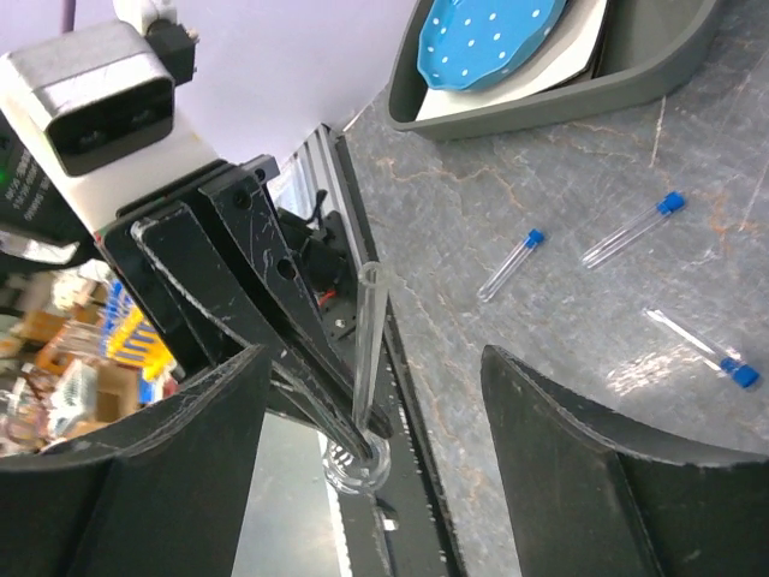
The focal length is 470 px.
(1) If you were aiming the camera, would you swing it left or right to put the blue cap located at (674,201) dead centre?
Solution: right
(2) If the camera had to face the blue cap located at (674,201) squarely, which way would it rotate, left or right?
Solution: right
